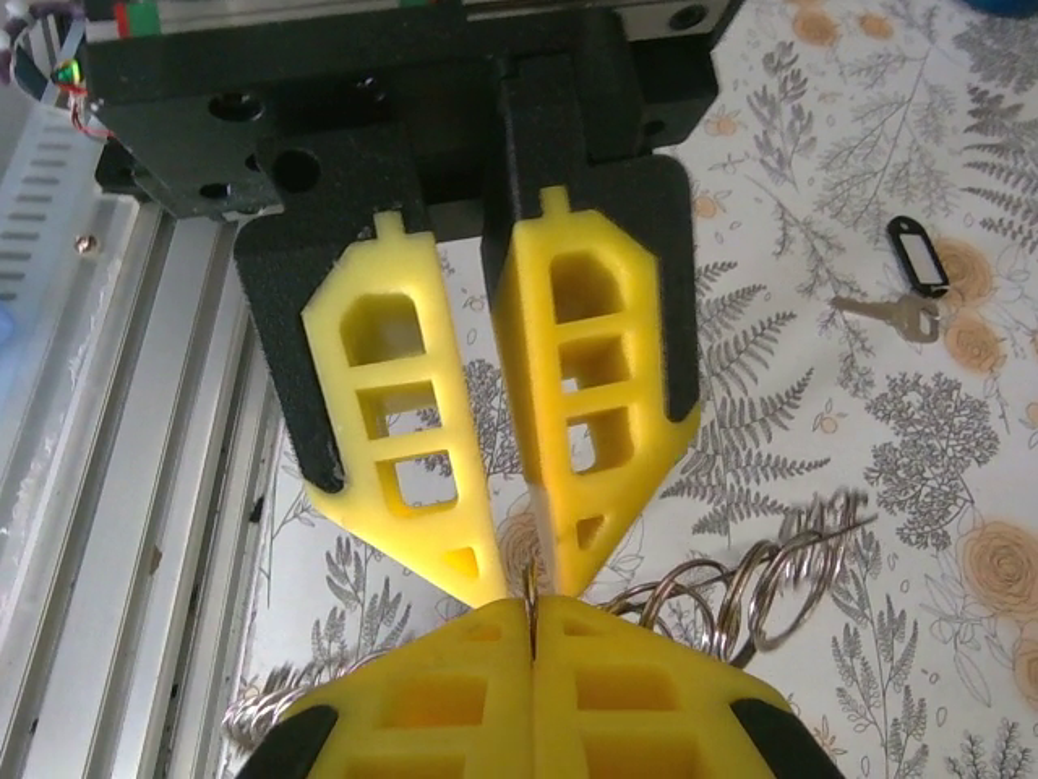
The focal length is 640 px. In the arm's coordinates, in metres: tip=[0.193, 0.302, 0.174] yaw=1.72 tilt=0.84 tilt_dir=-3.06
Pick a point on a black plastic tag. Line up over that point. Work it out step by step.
Black plastic tag: pixel (913, 247)
Going straight down, the gripper lands at: (495, 648)
Offset right in the image ~ 0.212 m
Offset up in the image ~ 0.186 m
Image right, in the arm's axes = (cos(yaw), sin(yaw)) = (cos(1.72), sin(1.72)) = (-0.149, 0.989)
Image up, in the arm's axes = (-sin(yaw), cos(yaw)) = (-0.989, -0.149)
Move = offset right * image right + offset up * image up = 0.212 * (-0.149, 0.989) + 0.186 * (-0.989, -0.149) = (-0.216, 0.182) m
Target = tip + move = (0.193, 0.302) + (-0.216, 0.182) = (-0.023, 0.484) m
Length of the move = sqrt((-0.216)**2 + 0.182**2) = 0.282 m
Lined up already (within 0.02 m)? 0.282 >= 0.02, so no
